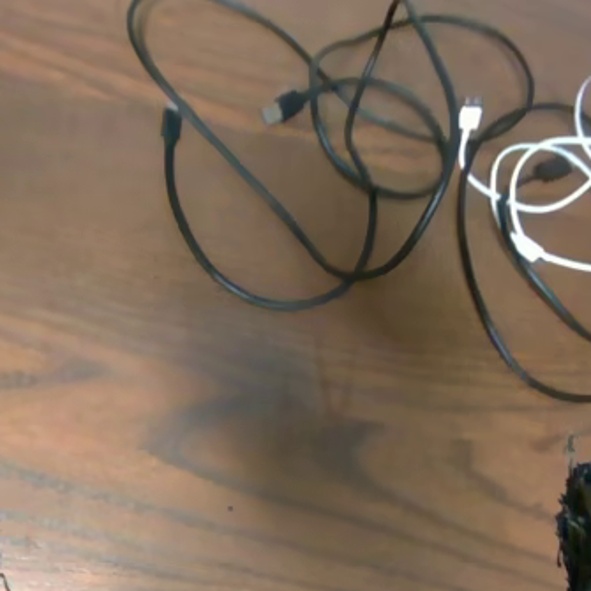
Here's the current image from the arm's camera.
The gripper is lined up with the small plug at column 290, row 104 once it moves 16 millimeters right and 39 millimeters up.
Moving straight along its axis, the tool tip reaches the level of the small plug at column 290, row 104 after 352 millimeters.
